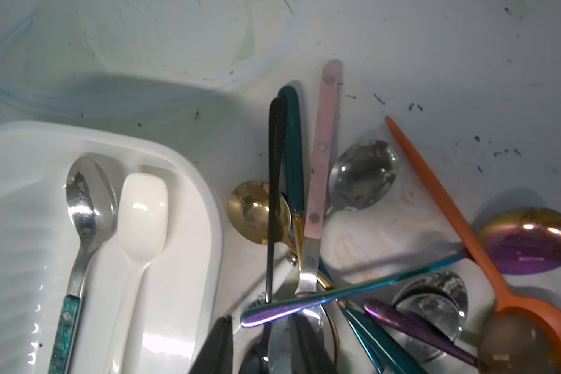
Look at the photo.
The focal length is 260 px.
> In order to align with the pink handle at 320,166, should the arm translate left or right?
right
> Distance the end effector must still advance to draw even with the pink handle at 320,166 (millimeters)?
102 mm
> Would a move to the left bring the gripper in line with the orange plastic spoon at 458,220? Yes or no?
no
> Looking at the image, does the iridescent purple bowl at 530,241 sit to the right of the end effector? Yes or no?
yes
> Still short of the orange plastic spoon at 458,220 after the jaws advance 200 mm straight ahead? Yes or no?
no
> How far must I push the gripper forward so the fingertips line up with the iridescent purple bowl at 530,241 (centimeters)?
6.1 cm
